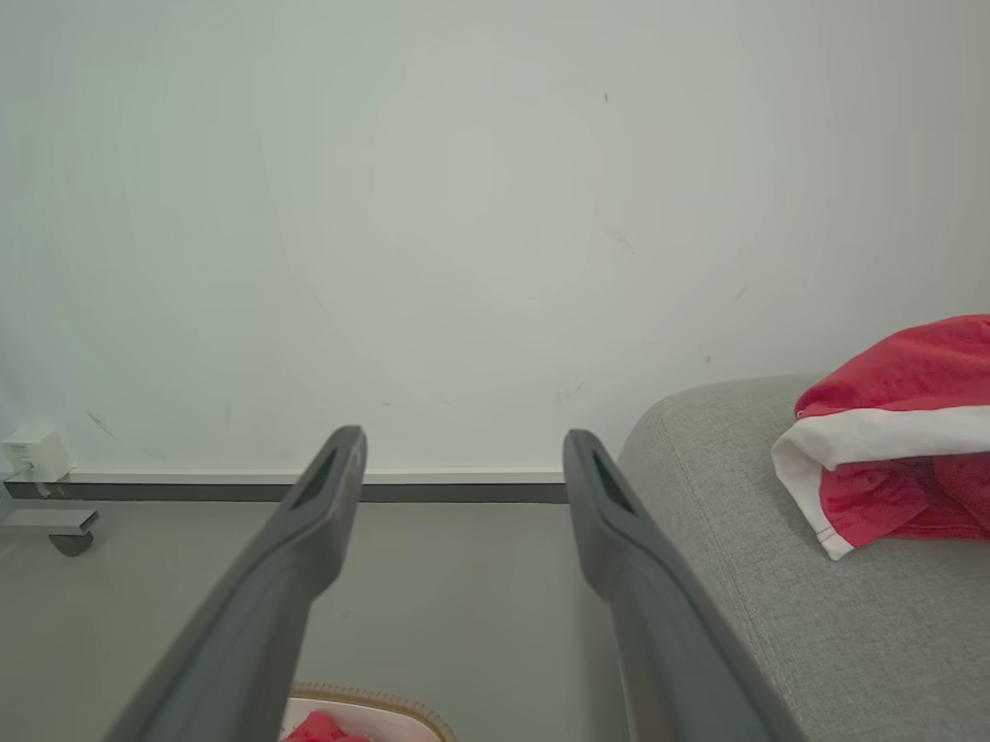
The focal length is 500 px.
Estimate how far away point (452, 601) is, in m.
0.700
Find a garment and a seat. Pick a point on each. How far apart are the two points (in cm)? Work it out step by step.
Garment: pixel (947, 442), depth ~ 22.4 cm
Seat: pixel (844, 639), depth ~ 23.9 cm
Offset in the image plane ~ 10.4 cm
Depth offset = 23.9 - 22.4 = 1.5 cm
Total distance = sqrt(offset in the image plane**2 + depth offset**2) = sqrt(10.4**2 + 1.5**2) = 10.5 cm
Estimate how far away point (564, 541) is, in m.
0.780
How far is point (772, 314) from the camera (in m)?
0.665
